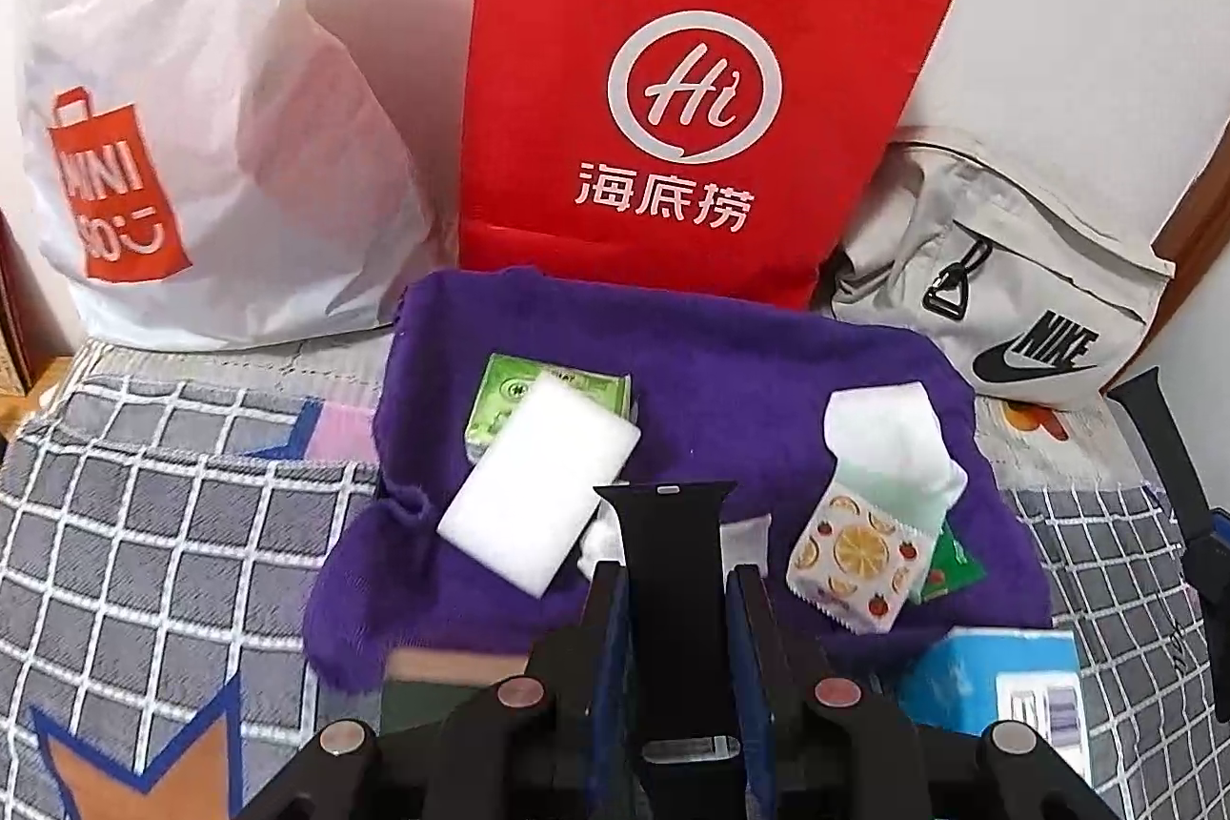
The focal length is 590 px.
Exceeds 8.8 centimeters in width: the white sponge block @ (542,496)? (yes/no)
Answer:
No.
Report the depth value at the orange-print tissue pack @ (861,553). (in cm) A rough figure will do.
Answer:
28 centimeters.
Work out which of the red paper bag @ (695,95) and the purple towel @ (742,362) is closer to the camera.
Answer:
The red paper bag.
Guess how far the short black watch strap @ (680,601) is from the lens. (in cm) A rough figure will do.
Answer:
12 centimeters.
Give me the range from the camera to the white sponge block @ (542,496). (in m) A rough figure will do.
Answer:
0.22 meters.
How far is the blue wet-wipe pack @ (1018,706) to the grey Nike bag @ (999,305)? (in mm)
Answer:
274 millimeters.
